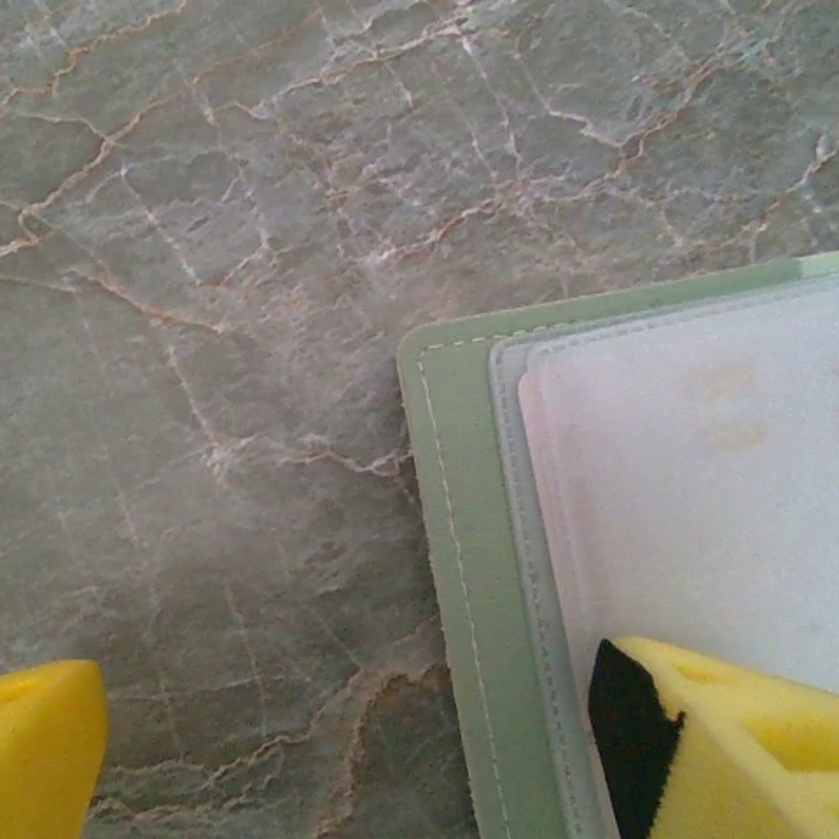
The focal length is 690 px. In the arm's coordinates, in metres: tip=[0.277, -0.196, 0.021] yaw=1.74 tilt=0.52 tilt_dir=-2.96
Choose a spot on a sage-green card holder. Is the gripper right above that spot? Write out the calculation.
Sage-green card holder: at (533, 787)
Spot straight below the gripper: (347, 654)
Error right in the image ≈ 0.028 m
Error up in the image ≈ -0.020 m
Image right, in the arm's axes = (cos(yaw), sin(yaw)) = (cos(1.74), sin(1.74)) = (-0.168, 0.986)
Image up, in the arm's axes = (-sin(yaw), cos(yaw)) = (-0.986, -0.168)
Move = error right × image right + error up × image up = 0.028 × (-0.168, 0.986) + (-0.020) × (-0.986, -0.168) = (0.015, 0.031) m
New position = tip + move = (0.277, -0.196) + (0.015, 0.031) = (0.292, -0.165) m
Length of the move = √(0.015² + 0.031²) = 0.034 m
Lined up (within 0.02 m)? 0.034 ≥ 0.02, so no
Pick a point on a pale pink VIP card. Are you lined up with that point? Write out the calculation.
Pale pink VIP card: at (717, 446)
Spot straight below the gripper: (347, 654)
Error right in the image ≈ 0.053 m
Error up in the image ≈ 0.031 m
Image right, in the arm's axes = (cos(yaw), sin(yaw)) = (cos(1.74), sin(1.74)) = (-0.168, 0.986)
Image up, in the arm's axes = (-sin(yaw), cos(yaw)) = (-0.986, -0.168)
Move = error right × image right + error up × image up = 0.053 × (-0.168, 0.986) + 0.031 × (-0.986, -0.168) = (-0.039, 0.047) m
New position = tip + move = (0.277, -0.196) + (-0.039, 0.047) = (0.238, -0.149) m
Length of the move = √((-0.039)² + 0.047²) = 0.061 m
Lined up (within 0.02 m)? 0.061 ≥ 0.02, so no
